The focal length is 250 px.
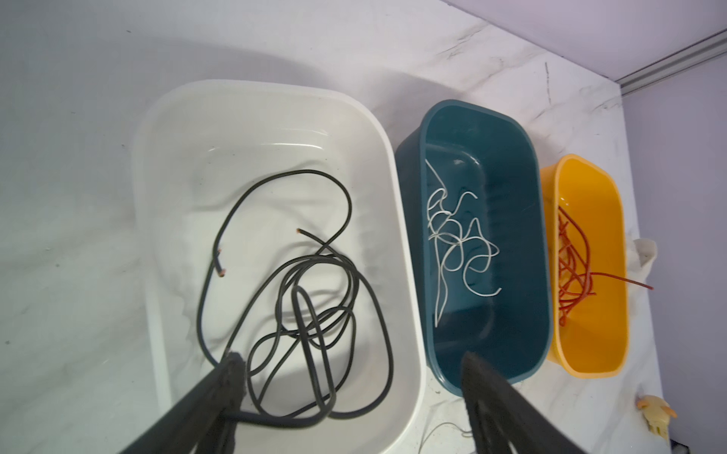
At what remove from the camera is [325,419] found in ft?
0.670

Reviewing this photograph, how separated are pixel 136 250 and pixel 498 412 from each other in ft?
0.743

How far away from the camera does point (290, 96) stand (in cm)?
17.6

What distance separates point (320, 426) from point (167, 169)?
0.205m

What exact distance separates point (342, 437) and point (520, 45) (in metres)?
0.538

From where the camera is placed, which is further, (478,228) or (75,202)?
(478,228)

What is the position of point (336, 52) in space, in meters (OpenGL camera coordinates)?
(-0.021, 0.165, -0.263)

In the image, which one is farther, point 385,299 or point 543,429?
point 385,299

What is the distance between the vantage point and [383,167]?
0.205m

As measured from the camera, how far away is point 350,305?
9.28 inches

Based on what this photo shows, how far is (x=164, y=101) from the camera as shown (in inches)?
5.53

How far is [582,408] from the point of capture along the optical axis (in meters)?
0.384

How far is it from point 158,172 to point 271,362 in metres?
0.152

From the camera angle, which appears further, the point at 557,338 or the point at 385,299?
the point at 557,338

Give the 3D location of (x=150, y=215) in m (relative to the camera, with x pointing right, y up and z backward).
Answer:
(-0.109, 0.004, -0.135)

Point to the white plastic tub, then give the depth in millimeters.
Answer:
(259, 88), 165 millimeters

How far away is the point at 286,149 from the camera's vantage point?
224mm

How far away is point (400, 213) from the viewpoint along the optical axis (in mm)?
198
